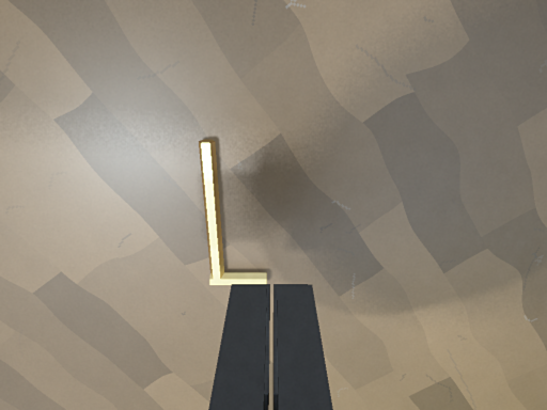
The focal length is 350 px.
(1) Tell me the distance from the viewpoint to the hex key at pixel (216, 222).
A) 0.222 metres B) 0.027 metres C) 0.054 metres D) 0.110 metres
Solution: D
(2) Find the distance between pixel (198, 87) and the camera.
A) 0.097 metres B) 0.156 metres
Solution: A
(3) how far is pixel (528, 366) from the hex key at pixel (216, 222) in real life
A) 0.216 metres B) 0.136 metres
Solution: B
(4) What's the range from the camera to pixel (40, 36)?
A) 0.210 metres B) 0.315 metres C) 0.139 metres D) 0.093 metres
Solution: D
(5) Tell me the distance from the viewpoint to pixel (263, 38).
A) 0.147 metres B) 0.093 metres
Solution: B
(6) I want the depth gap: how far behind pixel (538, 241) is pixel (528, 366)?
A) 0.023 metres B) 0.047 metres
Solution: A
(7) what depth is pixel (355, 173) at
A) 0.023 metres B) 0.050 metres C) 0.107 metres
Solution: C
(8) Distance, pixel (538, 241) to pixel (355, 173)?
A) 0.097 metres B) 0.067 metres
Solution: B
